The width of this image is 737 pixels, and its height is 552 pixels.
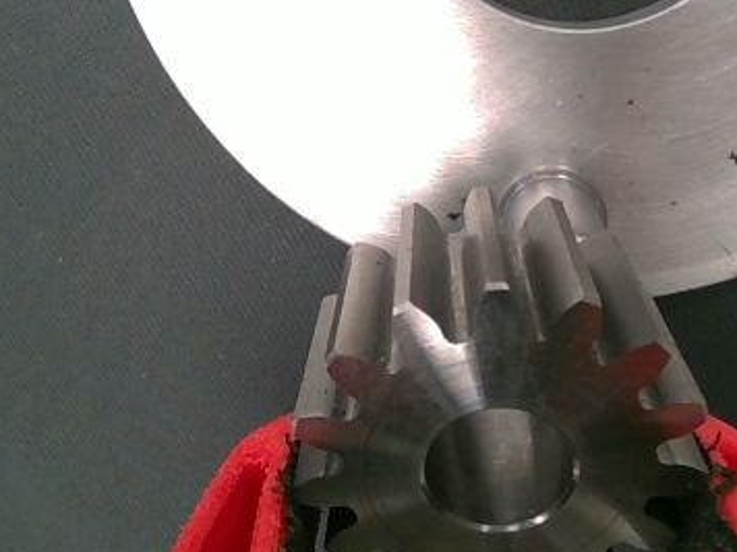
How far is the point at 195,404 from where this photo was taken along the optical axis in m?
0.157

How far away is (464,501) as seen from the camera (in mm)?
84

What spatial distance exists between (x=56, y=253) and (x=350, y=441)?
0.297 ft

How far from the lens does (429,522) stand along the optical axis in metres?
0.083

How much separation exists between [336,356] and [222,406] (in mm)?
86

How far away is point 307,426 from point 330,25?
6.7cm

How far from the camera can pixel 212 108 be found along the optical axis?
0.425ft

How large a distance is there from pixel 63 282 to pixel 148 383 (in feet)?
0.081

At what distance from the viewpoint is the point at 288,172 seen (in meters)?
0.132

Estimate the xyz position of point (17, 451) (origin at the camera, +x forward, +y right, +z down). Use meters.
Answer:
(0.168, -0.071, 0.036)

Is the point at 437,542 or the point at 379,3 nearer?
the point at 437,542

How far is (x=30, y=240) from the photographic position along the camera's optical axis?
0.149m

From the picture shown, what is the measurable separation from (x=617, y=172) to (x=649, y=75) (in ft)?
0.050

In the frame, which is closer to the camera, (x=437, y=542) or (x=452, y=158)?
(x=437, y=542)

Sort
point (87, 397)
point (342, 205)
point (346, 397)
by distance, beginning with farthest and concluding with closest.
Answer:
point (87, 397)
point (342, 205)
point (346, 397)

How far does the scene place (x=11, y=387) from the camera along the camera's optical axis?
162 millimetres

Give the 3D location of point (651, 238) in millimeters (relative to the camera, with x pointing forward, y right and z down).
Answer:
(125, 45, -6)

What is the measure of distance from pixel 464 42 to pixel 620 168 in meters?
0.031

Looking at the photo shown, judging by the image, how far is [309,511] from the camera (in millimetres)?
85

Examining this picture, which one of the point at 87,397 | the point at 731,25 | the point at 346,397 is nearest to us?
the point at 346,397

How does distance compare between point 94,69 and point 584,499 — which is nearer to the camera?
point 584,499

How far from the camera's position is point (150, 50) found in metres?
0.130

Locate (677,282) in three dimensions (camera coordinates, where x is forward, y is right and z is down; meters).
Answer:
(0.127, 0.050, 0.001)
